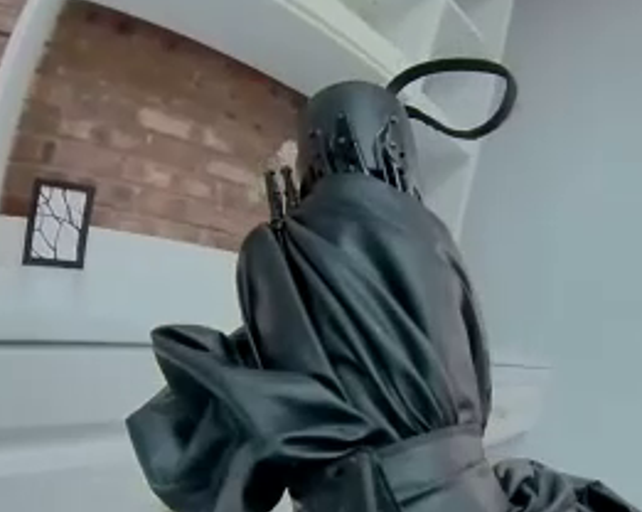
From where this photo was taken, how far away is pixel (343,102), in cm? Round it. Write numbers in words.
Fourteen centimetres
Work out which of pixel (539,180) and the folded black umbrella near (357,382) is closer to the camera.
The folded black umbrella near (357,382)
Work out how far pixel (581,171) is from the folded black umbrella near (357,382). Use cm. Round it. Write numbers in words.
One hundred thirty-one centimetres
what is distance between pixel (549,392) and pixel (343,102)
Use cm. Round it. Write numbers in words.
One hundred fourteen centimetres
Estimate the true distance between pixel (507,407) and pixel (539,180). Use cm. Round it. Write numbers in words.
Eighty-eight centimetres
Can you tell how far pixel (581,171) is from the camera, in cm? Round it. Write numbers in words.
One hundred six centimetres
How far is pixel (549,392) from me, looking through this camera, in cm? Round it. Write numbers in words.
Ninety-four centimetres
